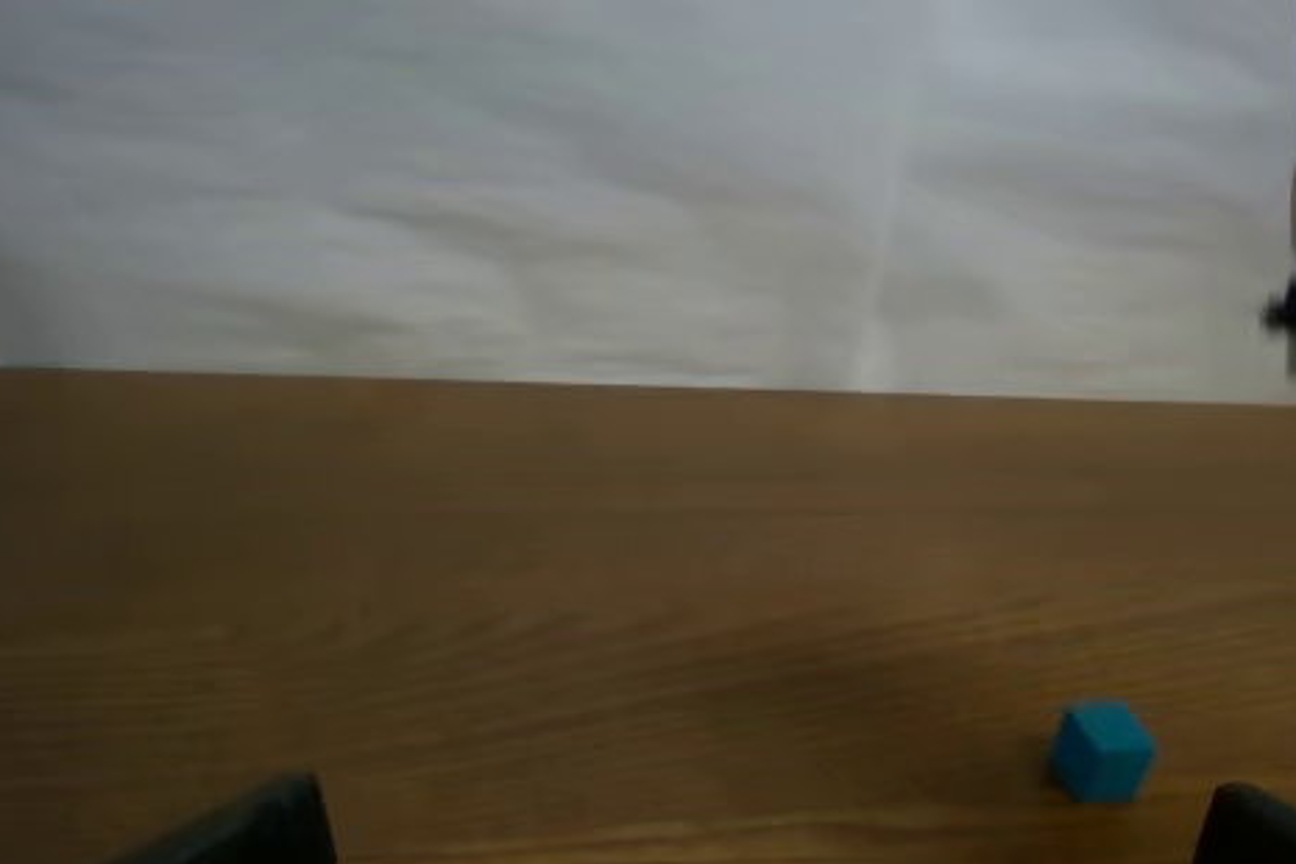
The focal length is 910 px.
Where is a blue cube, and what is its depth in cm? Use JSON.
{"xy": [1102, 751], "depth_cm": 34.2}
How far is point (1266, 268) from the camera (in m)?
0.707
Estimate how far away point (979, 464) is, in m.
0.606
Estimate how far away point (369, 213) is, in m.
0.552
